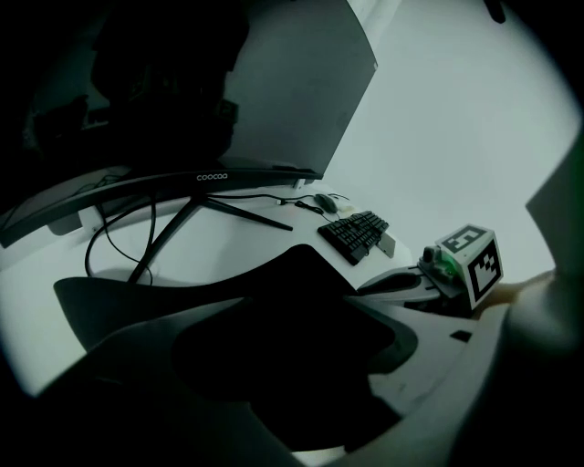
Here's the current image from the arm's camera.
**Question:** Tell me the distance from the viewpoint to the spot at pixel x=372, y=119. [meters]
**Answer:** Approximately 0.519 m.

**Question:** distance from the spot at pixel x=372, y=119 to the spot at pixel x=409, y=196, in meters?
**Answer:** Straight line: 0.426 m.

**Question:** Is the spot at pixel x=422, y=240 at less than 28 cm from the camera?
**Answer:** Nope.

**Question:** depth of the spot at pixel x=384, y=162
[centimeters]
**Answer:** 57.1 cm.

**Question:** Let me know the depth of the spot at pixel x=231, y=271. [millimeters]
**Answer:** 196 mm.

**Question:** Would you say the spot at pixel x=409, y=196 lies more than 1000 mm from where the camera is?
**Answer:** Nope.

